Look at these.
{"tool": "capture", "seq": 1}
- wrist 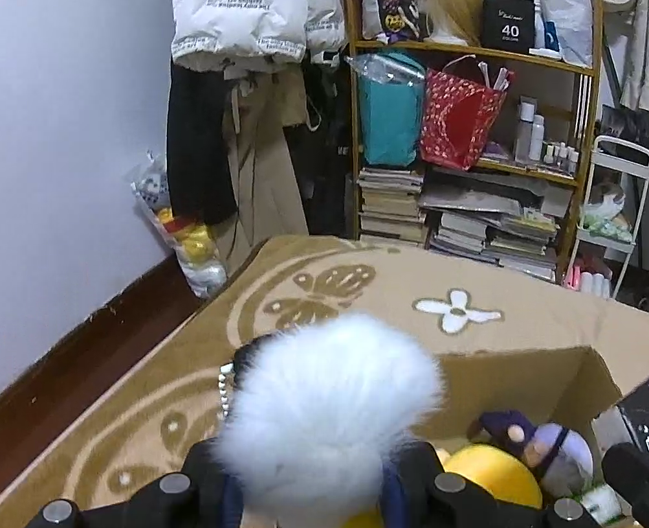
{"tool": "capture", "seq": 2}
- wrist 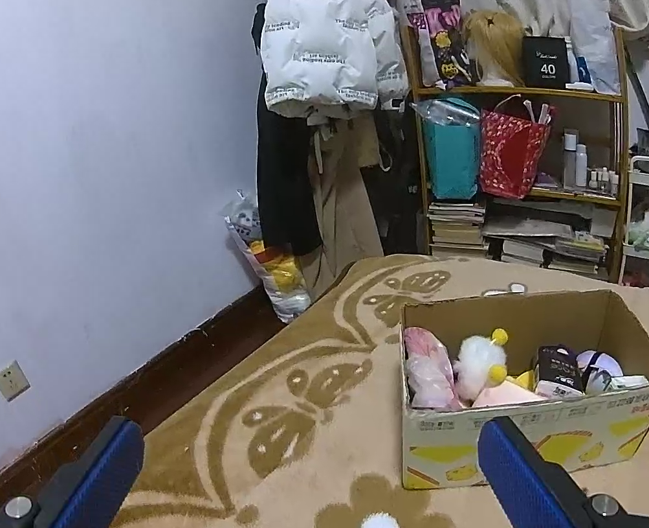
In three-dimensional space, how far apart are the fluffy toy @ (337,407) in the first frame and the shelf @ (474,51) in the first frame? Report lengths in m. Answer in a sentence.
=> The estimated distance from the shelf @ (474,51) in the first frame to the fluffy toy @ (337,407) in the first frame is 1.097 metres.
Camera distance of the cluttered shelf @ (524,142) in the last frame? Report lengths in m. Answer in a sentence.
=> Along the camera's viewing axis, the cluttered shelf @ (524,142) in the last frame is 1.026 metres out.
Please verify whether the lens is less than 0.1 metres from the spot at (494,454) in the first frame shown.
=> No
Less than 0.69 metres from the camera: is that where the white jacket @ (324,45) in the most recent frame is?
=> No
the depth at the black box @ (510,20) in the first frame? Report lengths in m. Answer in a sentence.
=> The z-distance from the camera to the black box @ (510,20) in the first frame is 0.836 metres.
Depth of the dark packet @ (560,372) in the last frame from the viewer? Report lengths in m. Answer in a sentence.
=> The range from the camera to the dark packet @ (560,372) in the last frame is 0.305 metres.
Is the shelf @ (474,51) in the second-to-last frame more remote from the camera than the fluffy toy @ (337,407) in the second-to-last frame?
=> Yes
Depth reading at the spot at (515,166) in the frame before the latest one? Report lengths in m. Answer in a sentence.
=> The spot at (515,166) in the frame before the latest one appears at a camera distance of 1.037 metres.
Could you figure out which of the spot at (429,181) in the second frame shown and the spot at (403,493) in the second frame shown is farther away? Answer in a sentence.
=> Out of the spot at (429,181) in the second frame shown and the spot at (403,493) in the second frame shown, the one further from the camera is the spot at (429,181) in the second frame shown.
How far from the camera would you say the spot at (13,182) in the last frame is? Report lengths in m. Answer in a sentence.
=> Seen from the camera, the spot at (13,182) in the last frame lies at a depth of 0.773 metres.
